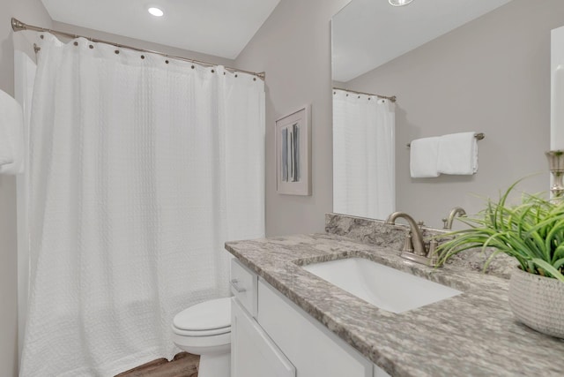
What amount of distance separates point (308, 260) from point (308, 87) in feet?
3.63

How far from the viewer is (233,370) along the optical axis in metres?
1.15

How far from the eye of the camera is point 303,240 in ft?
4.31

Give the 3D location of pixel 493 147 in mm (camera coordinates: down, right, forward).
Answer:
(-124, 646, 813)

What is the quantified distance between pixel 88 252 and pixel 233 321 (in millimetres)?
1144

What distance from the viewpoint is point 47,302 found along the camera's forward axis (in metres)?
1.55

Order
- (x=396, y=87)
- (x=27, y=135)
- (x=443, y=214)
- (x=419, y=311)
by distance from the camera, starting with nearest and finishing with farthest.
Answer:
(x=419, y=311)
(x=443, y=214)
(x=396, y=87)
(x=27, y=135)

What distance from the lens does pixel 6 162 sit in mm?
1128

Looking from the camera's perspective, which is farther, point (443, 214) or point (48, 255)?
point (48, 255)

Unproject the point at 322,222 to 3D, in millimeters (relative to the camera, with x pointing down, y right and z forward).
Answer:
(201, 240, 1557)

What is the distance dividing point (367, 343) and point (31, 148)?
199cm

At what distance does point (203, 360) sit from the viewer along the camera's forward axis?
1.46m

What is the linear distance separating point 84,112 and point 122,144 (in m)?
0.27

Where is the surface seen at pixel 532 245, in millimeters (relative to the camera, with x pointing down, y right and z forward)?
(108, 479, 507)

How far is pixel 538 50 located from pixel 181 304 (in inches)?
87.6

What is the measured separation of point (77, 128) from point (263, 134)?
4.14 ft

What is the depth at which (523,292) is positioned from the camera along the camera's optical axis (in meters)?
0.50

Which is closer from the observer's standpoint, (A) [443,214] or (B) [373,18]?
(A) [443,214]

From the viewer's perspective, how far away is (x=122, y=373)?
1701 mm

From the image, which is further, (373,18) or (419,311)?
(373,18)

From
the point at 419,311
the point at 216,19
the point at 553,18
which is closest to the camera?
the point at 419,311

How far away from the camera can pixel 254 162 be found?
2.19m

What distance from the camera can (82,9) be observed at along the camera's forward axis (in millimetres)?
1980
